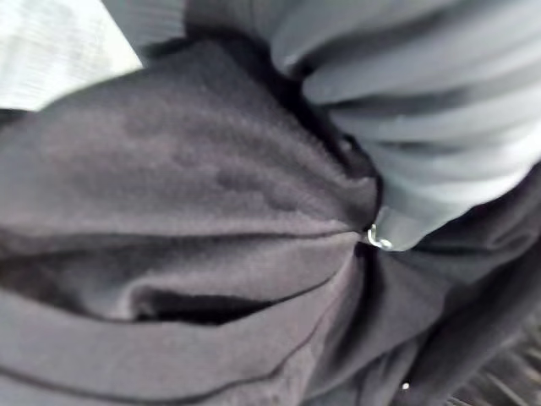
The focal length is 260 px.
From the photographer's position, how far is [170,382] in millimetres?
45

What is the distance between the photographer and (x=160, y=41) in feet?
0.15

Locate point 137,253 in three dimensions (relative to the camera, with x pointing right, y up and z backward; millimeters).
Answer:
(-23, -6, -43)

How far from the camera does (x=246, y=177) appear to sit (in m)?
0.05

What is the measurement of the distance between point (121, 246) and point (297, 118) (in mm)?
38

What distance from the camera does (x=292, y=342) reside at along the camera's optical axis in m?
0.06

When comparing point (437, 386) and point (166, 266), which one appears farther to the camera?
point (437, 386)

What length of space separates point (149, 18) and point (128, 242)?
0.04 metres

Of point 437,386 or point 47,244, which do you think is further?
point 437,386

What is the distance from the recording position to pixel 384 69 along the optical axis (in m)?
0.04

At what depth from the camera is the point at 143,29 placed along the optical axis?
4.6cm

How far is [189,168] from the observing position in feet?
0.15

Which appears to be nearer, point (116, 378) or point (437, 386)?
point (116, 378)

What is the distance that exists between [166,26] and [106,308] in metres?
0.05

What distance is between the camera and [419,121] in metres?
0.04

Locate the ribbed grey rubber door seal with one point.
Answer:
[423, 111]

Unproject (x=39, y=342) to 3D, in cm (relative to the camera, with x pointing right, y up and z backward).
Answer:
(-3.4, -1.8, -3.8)
